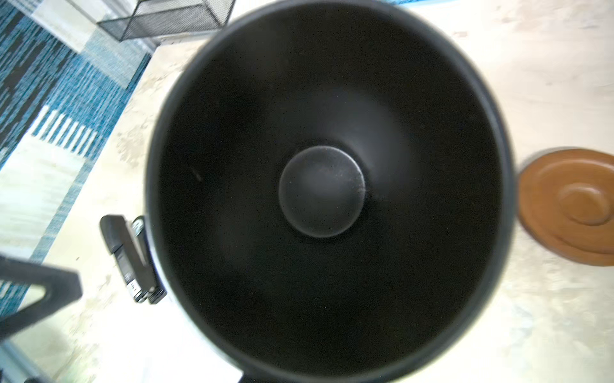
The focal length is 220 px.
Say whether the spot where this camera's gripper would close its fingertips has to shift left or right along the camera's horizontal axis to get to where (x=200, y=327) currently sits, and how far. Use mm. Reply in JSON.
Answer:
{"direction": "left", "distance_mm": 24}

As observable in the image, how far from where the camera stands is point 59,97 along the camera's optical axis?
1.649ft

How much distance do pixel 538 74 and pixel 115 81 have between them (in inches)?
35.12

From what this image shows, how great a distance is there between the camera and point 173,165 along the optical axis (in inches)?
2.38

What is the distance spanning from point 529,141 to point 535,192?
0.063 m

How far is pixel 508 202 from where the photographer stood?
52 mm

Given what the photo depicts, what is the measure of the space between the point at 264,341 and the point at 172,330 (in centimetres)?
34.0

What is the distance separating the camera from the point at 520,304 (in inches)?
8.24

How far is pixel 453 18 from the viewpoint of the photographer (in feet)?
1.112

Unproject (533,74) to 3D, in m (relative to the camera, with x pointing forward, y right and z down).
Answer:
(0.274, 0.292, -0.136)

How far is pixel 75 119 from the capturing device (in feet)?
1.749

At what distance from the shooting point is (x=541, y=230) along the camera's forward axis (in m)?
0.216

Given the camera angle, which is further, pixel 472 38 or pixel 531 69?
pixel 472 38

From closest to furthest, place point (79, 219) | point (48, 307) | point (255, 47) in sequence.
point (255, 47)
point (48, 307)
point (79, 219)

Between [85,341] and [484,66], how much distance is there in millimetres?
731

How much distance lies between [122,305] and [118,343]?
51 mm

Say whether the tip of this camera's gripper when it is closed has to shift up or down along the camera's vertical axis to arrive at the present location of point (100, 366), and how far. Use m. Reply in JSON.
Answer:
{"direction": "down", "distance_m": 0.208}

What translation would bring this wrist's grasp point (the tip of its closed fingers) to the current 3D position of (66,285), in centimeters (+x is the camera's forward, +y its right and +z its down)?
(2.1, -12.6, -0.2)

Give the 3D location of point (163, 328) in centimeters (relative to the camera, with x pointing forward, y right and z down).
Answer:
(31.5, -20.4, 19.3)

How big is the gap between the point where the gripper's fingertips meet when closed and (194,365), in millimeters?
292

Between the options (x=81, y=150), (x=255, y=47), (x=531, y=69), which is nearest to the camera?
(x=255, y=47)

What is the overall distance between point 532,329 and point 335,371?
10.42 inches

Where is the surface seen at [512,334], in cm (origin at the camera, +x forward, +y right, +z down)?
(20.4, 19.8, 13.0)

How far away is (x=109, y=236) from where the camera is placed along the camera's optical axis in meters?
0.333

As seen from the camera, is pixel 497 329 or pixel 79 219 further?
pixel 79 219

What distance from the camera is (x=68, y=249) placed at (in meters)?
0.448
